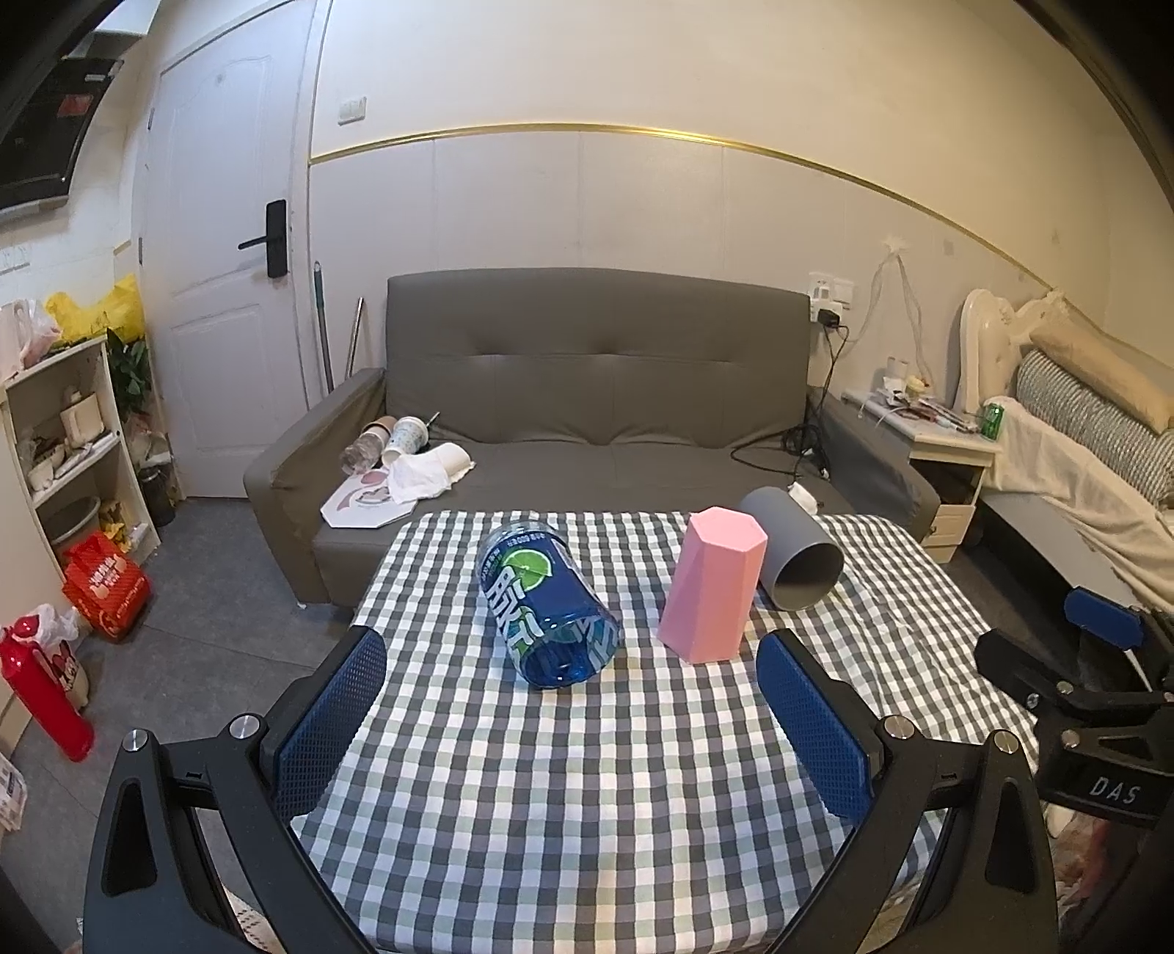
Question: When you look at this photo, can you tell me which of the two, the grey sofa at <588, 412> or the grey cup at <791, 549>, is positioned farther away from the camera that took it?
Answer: the grey sofa

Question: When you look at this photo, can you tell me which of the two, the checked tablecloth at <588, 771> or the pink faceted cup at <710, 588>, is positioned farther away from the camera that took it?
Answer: the pink faceted cup

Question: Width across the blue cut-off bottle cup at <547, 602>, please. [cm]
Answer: approx. 6.3 cm

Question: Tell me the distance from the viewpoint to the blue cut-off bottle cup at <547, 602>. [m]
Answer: approx. 0.257 m

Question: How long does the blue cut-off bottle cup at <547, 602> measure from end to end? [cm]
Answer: approx. 11.9 cm

